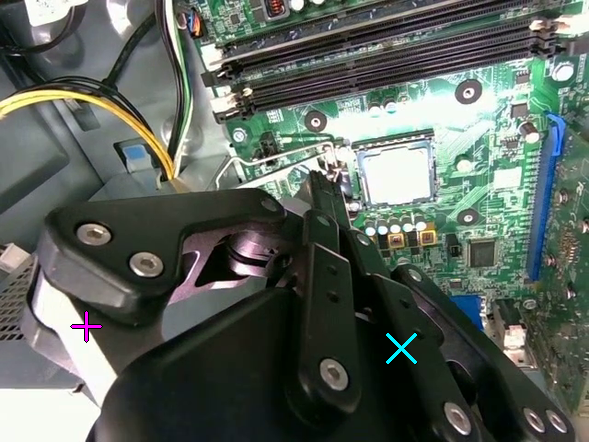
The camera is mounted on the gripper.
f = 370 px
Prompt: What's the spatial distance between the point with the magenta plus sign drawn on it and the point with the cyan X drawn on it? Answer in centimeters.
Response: 6.4cm

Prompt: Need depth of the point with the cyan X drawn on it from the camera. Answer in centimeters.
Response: 7.9cm

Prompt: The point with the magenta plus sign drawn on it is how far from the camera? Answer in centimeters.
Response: 6.7cm

